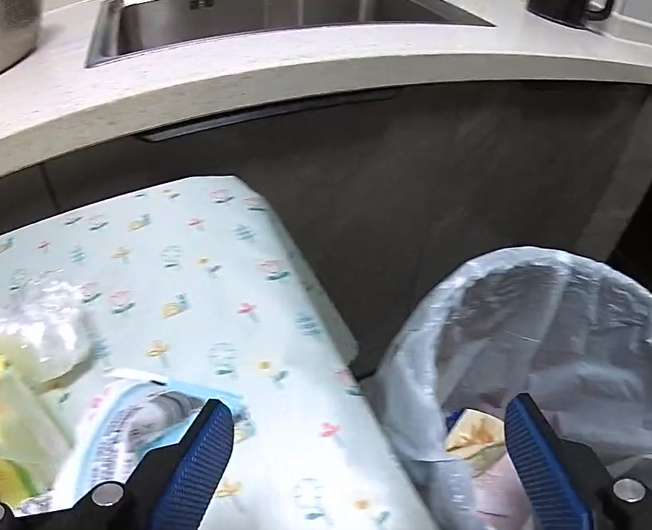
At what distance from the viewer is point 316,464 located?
0.715ft

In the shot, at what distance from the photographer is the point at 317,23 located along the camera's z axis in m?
0.825

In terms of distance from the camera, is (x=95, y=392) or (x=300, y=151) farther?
(x=300, y=151)

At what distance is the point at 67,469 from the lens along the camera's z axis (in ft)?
0.492

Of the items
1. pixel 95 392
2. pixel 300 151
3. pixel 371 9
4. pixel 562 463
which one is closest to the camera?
pixel 562 463

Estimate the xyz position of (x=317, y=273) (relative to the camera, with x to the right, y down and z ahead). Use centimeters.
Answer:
(-1.2, 1.2, 67.9)

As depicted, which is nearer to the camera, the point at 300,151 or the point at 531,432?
the point at 531,432

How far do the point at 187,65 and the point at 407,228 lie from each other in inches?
16.49

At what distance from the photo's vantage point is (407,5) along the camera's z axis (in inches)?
28.45

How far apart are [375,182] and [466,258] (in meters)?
0.327

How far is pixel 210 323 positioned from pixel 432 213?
49.4cm

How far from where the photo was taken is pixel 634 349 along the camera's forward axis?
1.043ft

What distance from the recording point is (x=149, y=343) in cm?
26.7

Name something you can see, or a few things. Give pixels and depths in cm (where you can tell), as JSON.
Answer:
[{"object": "bin", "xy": [554, 333], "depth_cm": 36.9}, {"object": "steel sink", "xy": [284, 7], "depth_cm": 79.5}, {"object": "white counter", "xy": [291, 71], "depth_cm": 42.0}, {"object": "yellow wrapper", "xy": [470, 437], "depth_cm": 42.3}, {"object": "crumpled clear bag", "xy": [29, 326]}]

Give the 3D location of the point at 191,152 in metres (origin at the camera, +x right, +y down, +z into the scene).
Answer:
(-0.143, -0.119, 0.449)

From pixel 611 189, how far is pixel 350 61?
76.4 centimetres

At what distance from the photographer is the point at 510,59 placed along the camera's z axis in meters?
0.509

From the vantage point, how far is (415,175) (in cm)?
61.9
